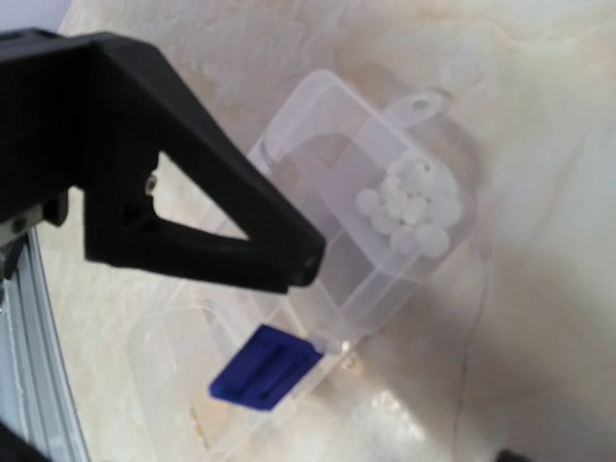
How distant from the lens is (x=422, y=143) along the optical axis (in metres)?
0.135

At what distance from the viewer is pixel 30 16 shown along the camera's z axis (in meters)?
0.542

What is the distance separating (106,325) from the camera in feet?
0.801

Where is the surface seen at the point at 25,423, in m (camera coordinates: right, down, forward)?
(-0.190, 0.132, 0.296)

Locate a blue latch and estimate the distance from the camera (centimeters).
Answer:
(265, 366), 11.8 centimeters

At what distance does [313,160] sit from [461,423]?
0.095 m

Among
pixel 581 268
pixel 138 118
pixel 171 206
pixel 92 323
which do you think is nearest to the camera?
pixel 581 268

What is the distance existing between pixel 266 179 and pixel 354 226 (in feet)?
0.121

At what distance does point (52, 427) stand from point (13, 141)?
0.758ft

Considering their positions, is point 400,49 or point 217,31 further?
point 217,31

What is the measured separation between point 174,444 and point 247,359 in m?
0.091

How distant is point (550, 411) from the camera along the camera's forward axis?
0.310ft

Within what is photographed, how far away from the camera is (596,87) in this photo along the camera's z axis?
10.3cm

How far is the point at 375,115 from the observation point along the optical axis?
150 millimetres

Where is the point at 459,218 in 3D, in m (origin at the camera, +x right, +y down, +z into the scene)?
(0.040, -0.003, 0.121)

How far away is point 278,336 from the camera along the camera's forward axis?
115 mm

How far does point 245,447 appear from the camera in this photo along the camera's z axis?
154 mm
